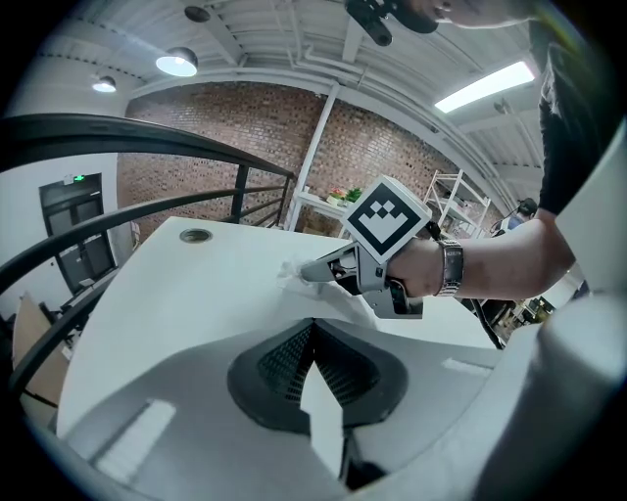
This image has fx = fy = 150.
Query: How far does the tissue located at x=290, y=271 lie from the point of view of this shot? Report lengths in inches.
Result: 10.1 inches
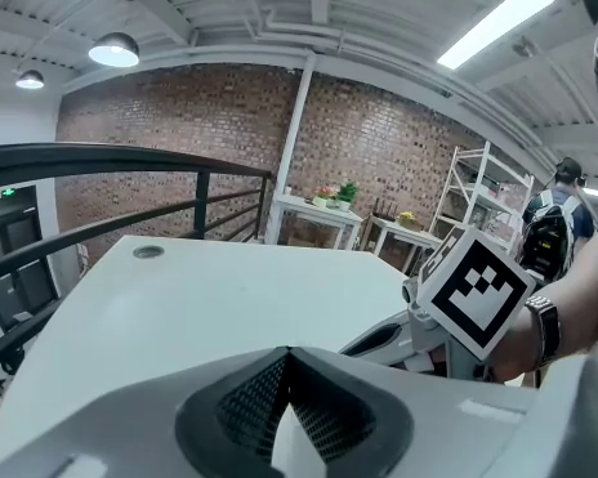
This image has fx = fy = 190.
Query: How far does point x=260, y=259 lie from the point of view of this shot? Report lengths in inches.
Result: 18.0 inches
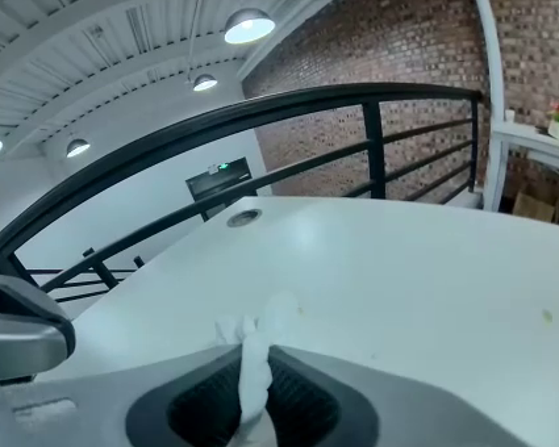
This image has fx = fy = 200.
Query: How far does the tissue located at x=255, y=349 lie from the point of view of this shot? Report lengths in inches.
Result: 3.6 inches
